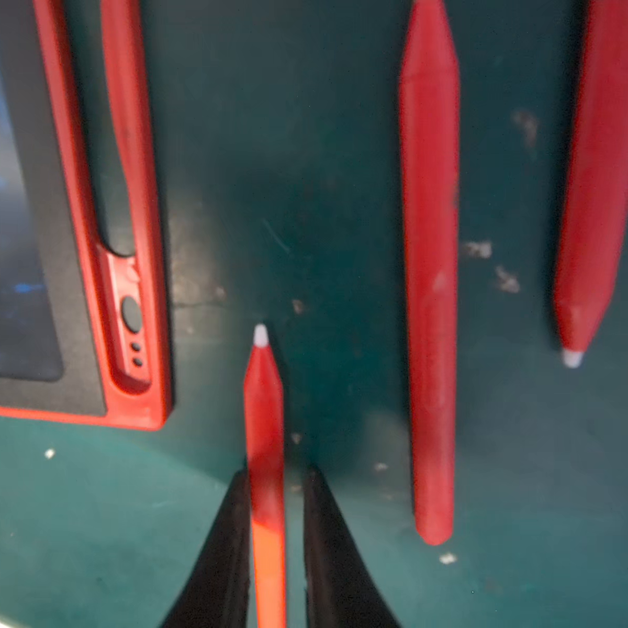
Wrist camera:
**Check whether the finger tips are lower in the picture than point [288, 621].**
no

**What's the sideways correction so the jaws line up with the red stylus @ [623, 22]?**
right 0.05 m

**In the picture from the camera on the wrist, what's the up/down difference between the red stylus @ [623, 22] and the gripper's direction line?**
up 0.10 m

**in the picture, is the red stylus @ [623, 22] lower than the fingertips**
no

